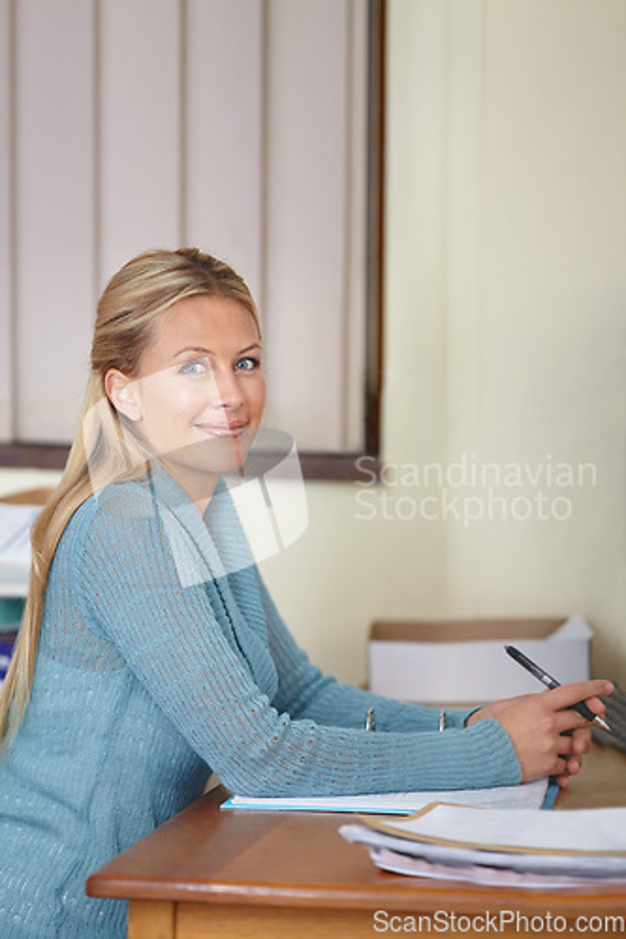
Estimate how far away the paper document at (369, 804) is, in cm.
207.2
